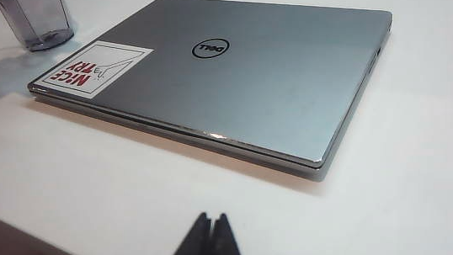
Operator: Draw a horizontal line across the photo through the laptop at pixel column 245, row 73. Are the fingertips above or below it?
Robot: Below
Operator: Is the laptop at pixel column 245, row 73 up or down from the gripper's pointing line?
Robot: Down
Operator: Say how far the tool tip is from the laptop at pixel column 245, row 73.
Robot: Approximately 262 millimeters
